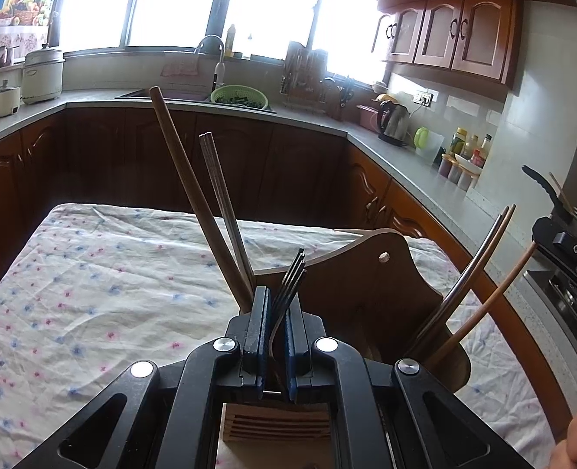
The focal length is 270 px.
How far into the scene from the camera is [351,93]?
1.400 metres

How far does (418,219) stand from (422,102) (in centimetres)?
111.9

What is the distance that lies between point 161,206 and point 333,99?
115.4 cm

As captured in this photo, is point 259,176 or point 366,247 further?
point 259,176

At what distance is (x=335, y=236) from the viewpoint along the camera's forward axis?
0.469 m

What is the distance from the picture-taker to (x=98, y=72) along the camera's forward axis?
1.201 meters

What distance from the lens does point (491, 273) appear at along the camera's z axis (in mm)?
446

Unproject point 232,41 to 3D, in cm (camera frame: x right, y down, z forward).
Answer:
(-32.6, -117.2, 129.6)

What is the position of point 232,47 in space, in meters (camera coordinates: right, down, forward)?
(-0.327, -1.143, 1.326)

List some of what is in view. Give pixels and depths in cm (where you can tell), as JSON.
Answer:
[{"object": "wooden holder", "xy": [371, 288], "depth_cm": 15.1}, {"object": "slotted block", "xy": [276, 422], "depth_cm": 12.8}, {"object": "bench", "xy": [68, 288], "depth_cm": 23.4}, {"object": "dark metal fork", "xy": [292, 277]}, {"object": "long wooden handle", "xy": [198, 197]}]

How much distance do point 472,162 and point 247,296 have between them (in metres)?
1.210

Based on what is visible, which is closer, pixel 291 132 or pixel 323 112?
pixel 291 132

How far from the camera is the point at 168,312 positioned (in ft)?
0.856

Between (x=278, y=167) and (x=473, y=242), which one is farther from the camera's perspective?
(x=278, y=167)

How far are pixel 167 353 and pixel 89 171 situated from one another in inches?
51.30

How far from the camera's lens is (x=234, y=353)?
76 mm

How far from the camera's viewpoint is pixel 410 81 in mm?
1485

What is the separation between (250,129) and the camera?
44.38 inches
